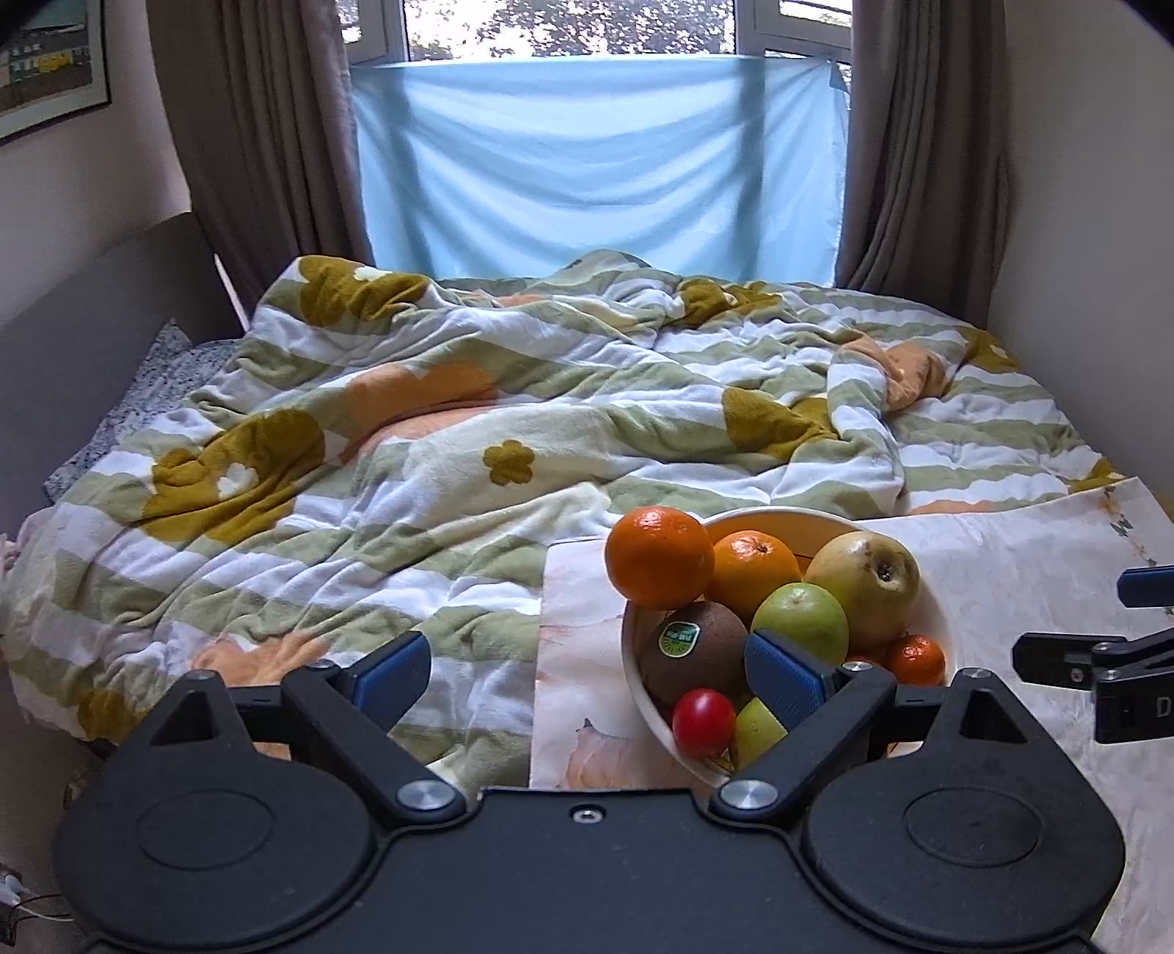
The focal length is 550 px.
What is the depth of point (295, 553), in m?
0.632
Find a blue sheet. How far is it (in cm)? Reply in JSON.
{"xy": [687, 164], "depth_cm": 118.3}
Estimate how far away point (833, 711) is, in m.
0.081
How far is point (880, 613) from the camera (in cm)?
25.4
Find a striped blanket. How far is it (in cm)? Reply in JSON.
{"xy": [385, 461], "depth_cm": 69.6}
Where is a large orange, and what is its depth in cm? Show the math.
Position in the image: (658, 555)
Edge pixels: (604, 558), (713, 558)
Apparent span = 713 - 604 = 109 px
Real span ≈ 5.5 cm
Distance = focal length × real span / apparent span = 550 × 5.5 / 109 = 27.8 cm
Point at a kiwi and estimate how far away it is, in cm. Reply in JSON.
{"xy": [695, 650], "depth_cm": 25.0}
